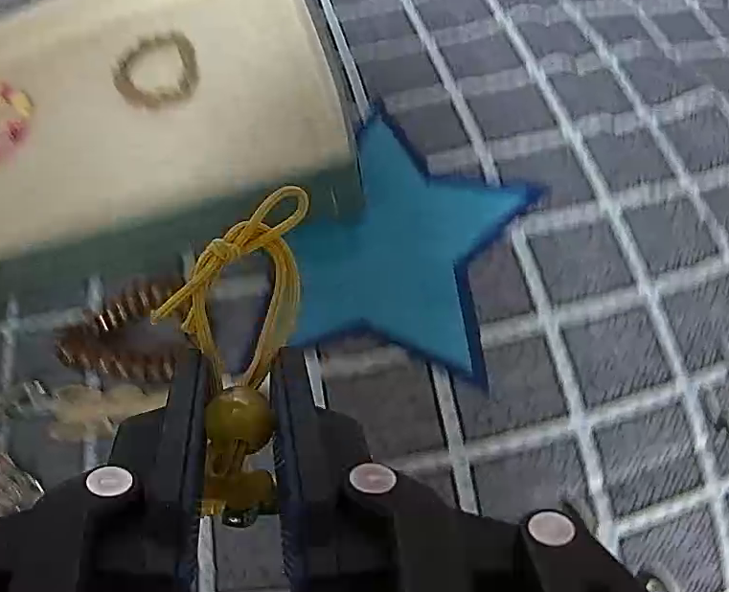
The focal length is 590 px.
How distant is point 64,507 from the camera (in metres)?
0.066

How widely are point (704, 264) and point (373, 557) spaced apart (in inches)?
7.72

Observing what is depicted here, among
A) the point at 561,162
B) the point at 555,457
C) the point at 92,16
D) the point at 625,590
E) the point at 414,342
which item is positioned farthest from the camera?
the point at 92,16

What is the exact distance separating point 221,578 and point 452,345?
111 mm

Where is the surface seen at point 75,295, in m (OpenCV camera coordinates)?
(-0.122, 0.002, 0.230)

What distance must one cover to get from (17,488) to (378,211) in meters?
0.181

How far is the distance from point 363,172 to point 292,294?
0.384ft

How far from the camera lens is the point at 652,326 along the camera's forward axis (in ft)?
0.659

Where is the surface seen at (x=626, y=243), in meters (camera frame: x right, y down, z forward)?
(0.105, -0.017, 0.217)

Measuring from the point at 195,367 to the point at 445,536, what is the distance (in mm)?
57

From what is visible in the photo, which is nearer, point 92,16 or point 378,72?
point 378,72

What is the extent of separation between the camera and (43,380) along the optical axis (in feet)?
0.699

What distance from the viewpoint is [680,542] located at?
0.166m

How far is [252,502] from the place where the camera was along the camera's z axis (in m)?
0.110

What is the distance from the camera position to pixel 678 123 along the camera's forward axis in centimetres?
23.9

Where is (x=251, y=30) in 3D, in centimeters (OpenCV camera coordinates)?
(-5.8, -14.5, 29.5)

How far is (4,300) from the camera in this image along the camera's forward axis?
22.9 cm

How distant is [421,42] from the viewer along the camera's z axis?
27.9 centimetres

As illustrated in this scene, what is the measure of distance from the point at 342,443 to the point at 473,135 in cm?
19.0

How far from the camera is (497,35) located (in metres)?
0.275

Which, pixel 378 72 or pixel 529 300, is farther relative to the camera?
pixel 378 72

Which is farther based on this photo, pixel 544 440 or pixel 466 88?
pixel 466 88

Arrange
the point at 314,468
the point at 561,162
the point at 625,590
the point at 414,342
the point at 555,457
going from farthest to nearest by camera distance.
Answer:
the point at 561,162, the point at 414,342, the point at 555,457, the point at 314,468, the point at 625,590
